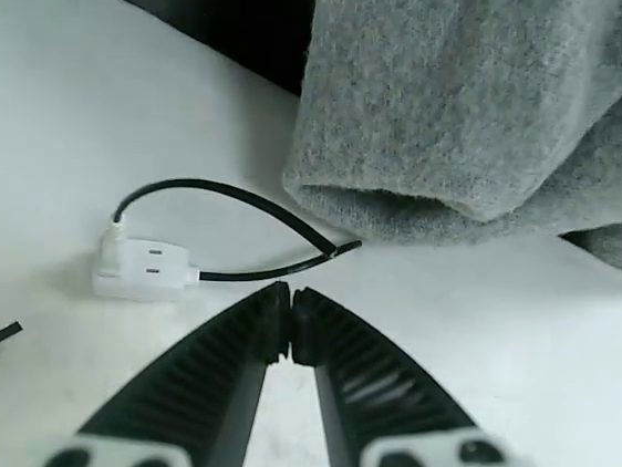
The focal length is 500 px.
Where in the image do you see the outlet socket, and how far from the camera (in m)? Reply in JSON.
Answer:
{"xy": [144, 269], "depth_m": 0.267}

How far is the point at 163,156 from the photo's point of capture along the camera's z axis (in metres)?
0.337

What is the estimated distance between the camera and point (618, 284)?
38.7 centimetres

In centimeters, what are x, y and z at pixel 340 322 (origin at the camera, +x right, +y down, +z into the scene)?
(0.7, 2.1, 11.5)

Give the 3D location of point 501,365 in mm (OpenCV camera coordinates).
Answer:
(123, 85, 320)

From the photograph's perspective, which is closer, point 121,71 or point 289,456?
point 289,456

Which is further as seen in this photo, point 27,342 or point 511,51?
point 27,342

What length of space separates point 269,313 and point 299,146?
0.178 meters

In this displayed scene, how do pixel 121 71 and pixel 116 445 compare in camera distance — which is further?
pixel 121 71

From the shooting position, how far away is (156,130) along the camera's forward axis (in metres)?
0.349

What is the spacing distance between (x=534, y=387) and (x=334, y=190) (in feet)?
0.587

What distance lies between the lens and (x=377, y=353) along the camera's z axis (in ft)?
0.348

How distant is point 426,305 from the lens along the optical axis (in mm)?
329

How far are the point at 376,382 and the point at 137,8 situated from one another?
0.414 meters

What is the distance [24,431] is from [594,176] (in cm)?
29.4

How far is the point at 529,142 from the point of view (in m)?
0.212

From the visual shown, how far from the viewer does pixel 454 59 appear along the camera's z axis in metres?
0.214

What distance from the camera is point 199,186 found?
0.332 m
